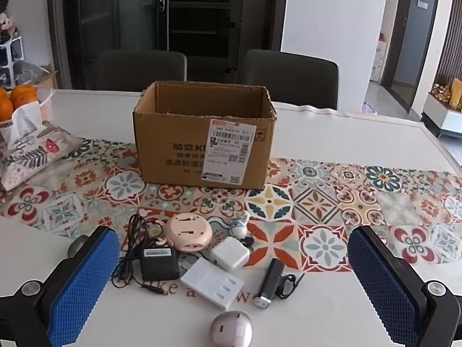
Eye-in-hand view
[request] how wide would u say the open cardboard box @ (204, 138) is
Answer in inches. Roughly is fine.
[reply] 9 in
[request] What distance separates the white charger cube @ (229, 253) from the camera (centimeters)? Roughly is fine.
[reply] 38 cm
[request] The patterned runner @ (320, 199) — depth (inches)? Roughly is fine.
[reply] 21 in
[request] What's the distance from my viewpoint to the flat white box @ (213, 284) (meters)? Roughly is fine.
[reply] 0.35 m
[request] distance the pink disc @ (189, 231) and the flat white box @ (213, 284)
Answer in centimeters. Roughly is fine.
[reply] 9 cm
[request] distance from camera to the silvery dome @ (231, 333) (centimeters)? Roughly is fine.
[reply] 27 cm
